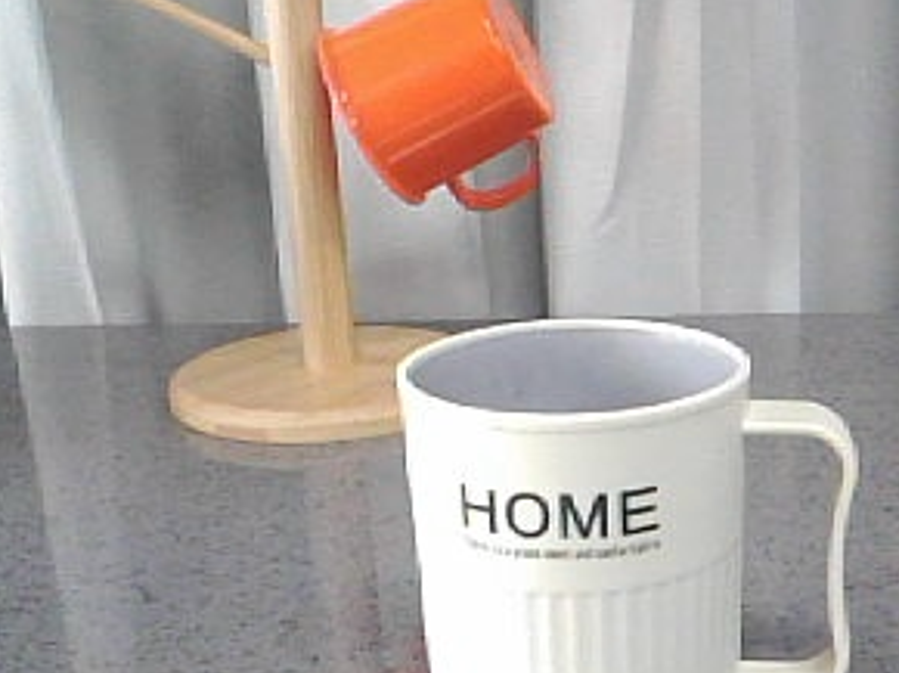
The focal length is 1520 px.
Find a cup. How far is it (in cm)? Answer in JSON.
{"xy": [438, 79], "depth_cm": 57.5}
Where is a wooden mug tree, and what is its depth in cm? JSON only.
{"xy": [314, 383], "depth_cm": 62.8}
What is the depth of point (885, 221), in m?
0.764
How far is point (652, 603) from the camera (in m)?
0.340
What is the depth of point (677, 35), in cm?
69.9
